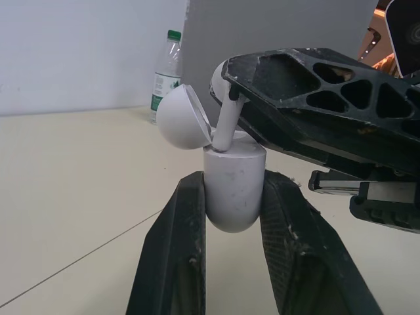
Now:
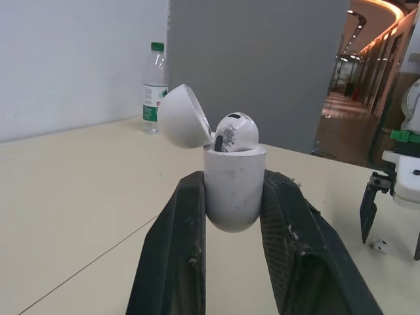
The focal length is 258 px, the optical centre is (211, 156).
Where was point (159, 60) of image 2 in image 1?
[175, 50]
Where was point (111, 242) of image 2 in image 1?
[108, 235]
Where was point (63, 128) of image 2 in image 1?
[68, 108]
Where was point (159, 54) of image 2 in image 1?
[175, 43]
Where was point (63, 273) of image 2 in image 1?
[54, 264]
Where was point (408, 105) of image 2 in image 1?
out of view
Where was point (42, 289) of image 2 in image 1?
[29, 281]
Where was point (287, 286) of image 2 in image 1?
on the gripper
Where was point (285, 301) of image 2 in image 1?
on the gripper
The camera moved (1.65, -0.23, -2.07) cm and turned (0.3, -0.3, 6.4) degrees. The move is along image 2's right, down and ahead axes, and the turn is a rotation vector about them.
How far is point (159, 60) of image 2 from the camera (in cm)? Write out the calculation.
Match in image 1: (175, 50)
Lens distortion: small
Corrected for the turn = (175, 50) rotated by (-0.3, 0.3, -6.4) degrees = (165, 56)
Parallax in x = 165 - 159 = 6 px, too small to triangulate
Estimated depth ≈ 61.7 cm
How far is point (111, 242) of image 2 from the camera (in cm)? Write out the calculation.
Match in image 1: (108, 235)
Lens distortion: small
Corrected for the turn = (108, 235) rotated by (-0.3, 0.3, -6.4) degrees = (119, 247)
Parallax in x = 119 - 111 = 8 px, too small to triangulate
Estimated depth ≈ 27.0 cm
